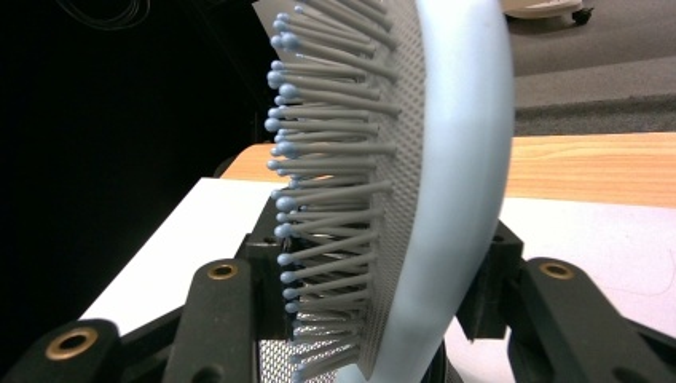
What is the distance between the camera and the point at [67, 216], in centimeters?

103.5 cm

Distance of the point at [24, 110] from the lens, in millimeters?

939 mm

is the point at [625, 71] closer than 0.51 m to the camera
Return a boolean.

false

